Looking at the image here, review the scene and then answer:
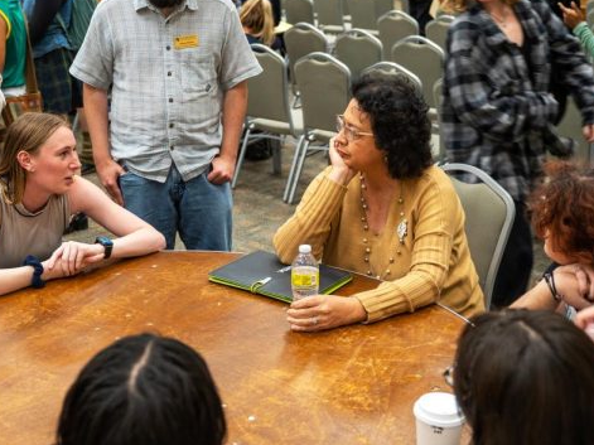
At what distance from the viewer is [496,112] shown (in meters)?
3.06

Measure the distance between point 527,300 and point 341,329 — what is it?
0.45 metres

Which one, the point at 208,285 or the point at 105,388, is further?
the point at 208,285

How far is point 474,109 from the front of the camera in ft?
10.1

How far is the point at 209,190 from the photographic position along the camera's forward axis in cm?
318

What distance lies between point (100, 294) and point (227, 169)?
99 centimetres

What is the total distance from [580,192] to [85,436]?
130cm

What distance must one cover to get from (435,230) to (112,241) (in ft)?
2.96

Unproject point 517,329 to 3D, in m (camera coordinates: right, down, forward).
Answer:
(0.29, 0.14, 1.17)

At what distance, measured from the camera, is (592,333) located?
1.64 meters

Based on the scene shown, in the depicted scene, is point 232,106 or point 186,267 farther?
point 232,106

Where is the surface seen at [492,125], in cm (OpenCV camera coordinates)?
(67, -33, 307)

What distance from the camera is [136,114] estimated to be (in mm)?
3060

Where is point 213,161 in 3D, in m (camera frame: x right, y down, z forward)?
(-0.30, -0.22, 3.17)

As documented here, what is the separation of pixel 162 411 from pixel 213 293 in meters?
1.27

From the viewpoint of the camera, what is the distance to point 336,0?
31.6ft

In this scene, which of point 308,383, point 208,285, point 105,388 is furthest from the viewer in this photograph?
point 208,285

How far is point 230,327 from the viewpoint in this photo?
2120mm

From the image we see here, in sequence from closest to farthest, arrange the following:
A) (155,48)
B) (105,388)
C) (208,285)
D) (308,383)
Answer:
(105,388)
(308,383)
(208,285)
(155,48)

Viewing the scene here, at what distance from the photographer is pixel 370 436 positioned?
1679mm

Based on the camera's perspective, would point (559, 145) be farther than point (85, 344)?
Yes

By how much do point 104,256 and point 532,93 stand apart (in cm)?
161

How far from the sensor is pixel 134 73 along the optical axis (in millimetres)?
3037
